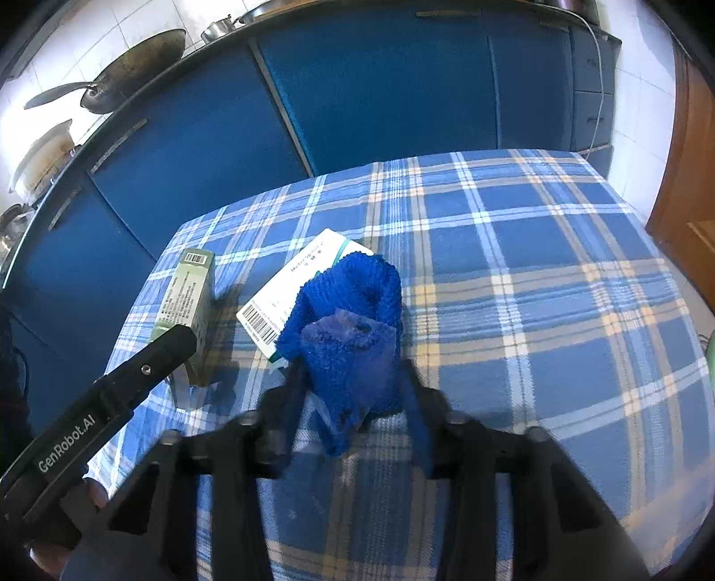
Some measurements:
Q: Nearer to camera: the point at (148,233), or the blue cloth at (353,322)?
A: blue cloth at (353,322)
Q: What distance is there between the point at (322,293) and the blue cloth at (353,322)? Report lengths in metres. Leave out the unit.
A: 0.029
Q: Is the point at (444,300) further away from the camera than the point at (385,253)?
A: nope
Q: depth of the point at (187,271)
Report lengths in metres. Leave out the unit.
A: 0.167
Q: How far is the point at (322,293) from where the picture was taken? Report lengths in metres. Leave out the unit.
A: 0.131
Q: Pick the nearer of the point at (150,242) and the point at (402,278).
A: point at (402,278)
